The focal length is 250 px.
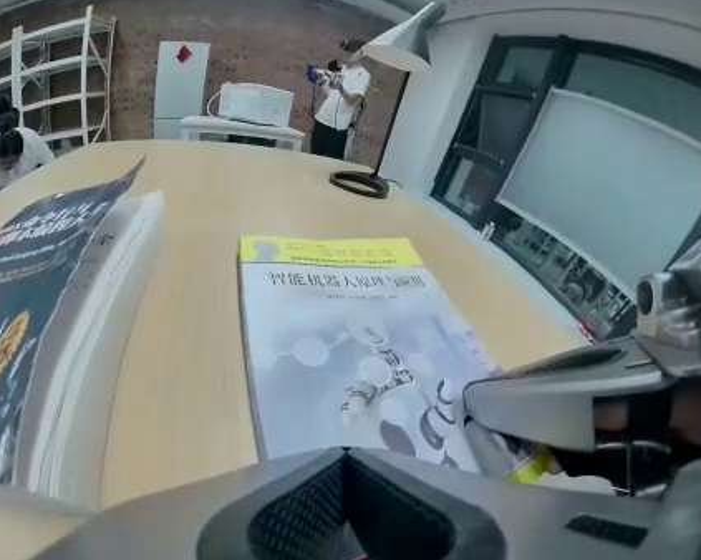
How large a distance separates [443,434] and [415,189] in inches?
131.13

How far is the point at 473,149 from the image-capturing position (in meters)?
2.673

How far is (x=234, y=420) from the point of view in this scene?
0.113m

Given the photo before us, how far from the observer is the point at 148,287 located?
172 mm

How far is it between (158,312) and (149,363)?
0.152ft

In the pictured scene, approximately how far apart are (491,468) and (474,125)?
3.410m

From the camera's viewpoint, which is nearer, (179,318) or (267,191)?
(179,318)

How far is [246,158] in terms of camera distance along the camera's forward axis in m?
0.555

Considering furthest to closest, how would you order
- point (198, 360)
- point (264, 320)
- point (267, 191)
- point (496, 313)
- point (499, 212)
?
point (499, 212), point (267, 191), point (496, 313), point (264, 320), point (198, 360)

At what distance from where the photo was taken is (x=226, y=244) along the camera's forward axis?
246 mm

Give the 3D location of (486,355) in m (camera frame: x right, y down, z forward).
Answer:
(0.125, 0.065, 0.206)

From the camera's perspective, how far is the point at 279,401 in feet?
0.430

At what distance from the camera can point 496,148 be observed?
238.4cm

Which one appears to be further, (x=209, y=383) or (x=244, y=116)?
(x=244, y=116)

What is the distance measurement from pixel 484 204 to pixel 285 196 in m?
2.614

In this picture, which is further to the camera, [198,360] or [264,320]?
[264,320]

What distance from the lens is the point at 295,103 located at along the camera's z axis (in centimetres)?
305.1

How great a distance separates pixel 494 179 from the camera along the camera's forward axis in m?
2.341

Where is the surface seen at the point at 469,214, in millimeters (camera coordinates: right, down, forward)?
(1309, -752, 2665)

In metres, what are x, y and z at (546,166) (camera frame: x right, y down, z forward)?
(1.699, -1.059, 1.871)

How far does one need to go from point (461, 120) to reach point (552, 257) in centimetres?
187.6

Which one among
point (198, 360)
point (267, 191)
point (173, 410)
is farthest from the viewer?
point (267, 191)

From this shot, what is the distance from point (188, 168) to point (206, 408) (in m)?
0.500
